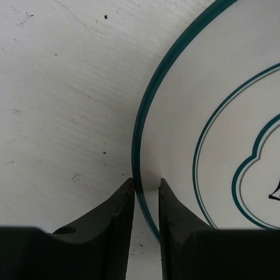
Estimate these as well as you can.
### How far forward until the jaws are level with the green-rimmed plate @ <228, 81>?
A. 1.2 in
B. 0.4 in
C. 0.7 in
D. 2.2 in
A

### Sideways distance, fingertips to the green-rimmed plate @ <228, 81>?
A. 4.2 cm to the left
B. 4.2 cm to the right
B

